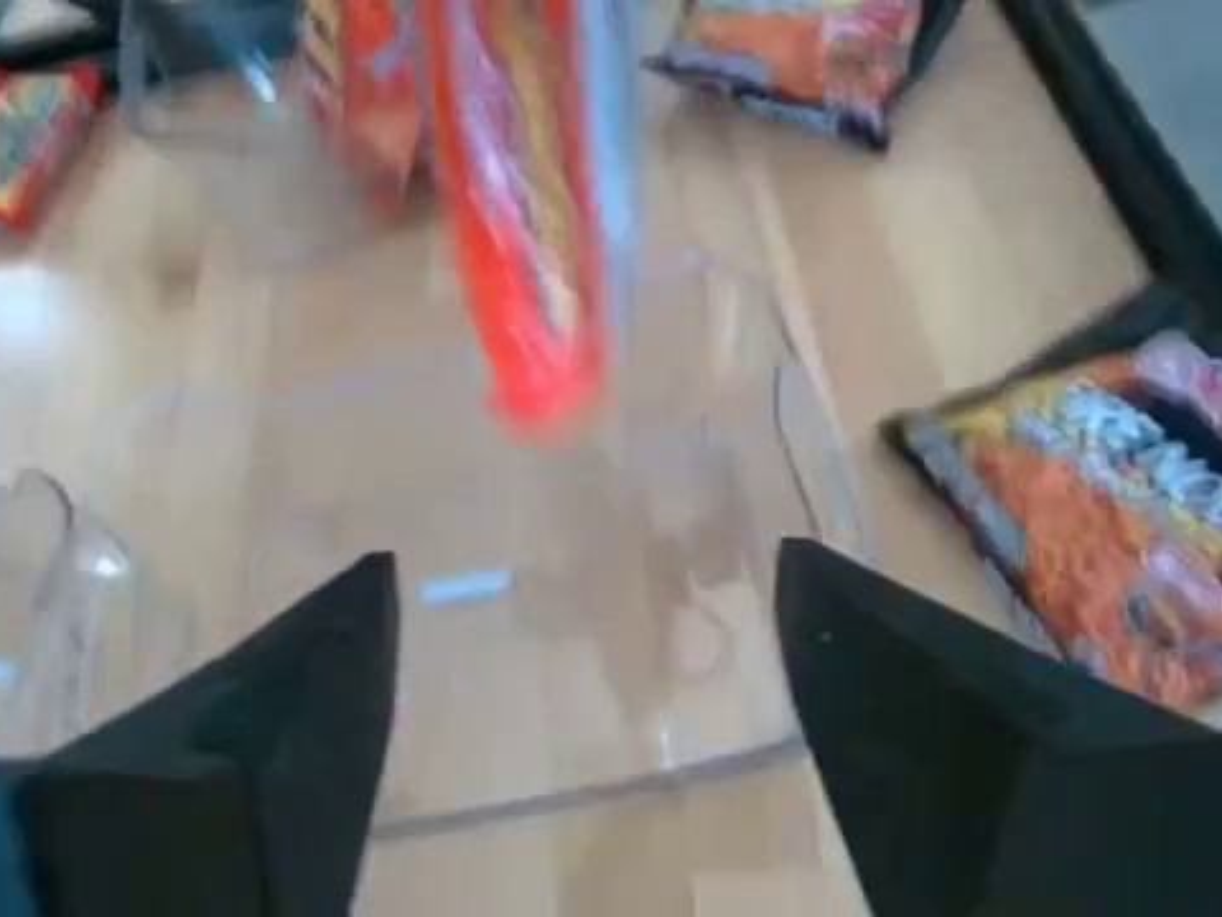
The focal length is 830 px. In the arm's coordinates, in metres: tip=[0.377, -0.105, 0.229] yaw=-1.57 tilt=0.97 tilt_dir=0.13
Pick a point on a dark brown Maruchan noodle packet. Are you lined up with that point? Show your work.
Dark brown Maruchan noodle packet: at (1116, 467)
Spot straight below the gripper: (654, 860)
Offset right in the picture ≈ 0.181 m
Offset up in the picture ≈ 0.118 m
Picture right, in the arm's axes = (cos(yaw), sin(yaw)) = (cos(-1.57), sin(-1.57)) = (0.001, -1.000)
Picture up, in the arm's axes = (-sin(yaw), cos(yaw)) = (1.000, 0.001)
Move = offset right × picture right + offset up × picture up = 0.181 × (0.001, -1.000) + 0.118 × (1.000, 0.001) = (0.118, -0.181) m
Goal = tip + move = (0.377, -0.105) + (0.118, -0.181) = (0.495, -0.286) m
Length of the move = √(0.118² + (-0.181)²) = 0.216 m
Lined up (within 0.02 m)? 0.216 ≥ 0.02, so no
